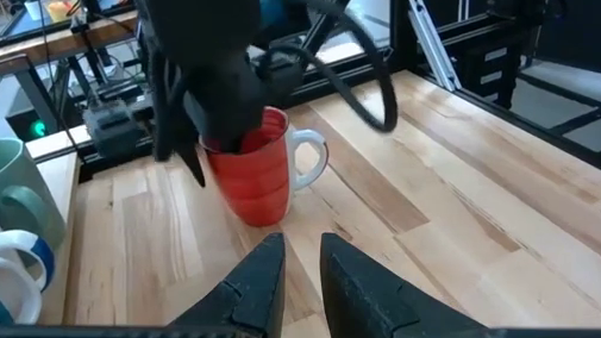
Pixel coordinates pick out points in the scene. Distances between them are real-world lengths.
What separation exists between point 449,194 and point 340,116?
212mm

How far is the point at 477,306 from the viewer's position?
0.996ft

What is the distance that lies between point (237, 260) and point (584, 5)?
2.48 m

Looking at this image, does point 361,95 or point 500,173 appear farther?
point 361,95

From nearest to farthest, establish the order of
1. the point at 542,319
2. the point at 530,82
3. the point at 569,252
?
1. the point at 542,319
2. the point at 569,252
3. the point at 530,82

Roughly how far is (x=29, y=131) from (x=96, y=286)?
1.80 meters

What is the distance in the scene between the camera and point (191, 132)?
30.7cm

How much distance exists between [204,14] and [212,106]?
7.2 centimetres

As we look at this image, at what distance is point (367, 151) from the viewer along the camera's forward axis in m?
0.49

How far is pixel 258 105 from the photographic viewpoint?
283 millimetres

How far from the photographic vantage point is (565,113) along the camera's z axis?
1982 mm

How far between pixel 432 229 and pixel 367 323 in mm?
325

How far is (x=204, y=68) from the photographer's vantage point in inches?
9.57

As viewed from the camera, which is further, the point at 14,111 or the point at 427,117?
the point at 14,111

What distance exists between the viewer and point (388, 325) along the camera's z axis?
0.06 meters

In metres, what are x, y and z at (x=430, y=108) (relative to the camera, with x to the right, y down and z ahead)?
(0.177, -0.082, 0.549)

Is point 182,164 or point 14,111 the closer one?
point 182,164

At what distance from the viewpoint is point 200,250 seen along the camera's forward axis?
0.39m

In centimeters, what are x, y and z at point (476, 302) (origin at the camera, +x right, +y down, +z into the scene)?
(13.7, 10.4, 30.5)

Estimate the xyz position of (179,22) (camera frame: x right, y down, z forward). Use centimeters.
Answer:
(-6.5, -7.9, 20.5)

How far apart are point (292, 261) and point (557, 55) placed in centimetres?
256.5

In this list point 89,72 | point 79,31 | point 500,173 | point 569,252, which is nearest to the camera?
point 569,252

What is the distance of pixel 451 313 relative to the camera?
0.06 meters
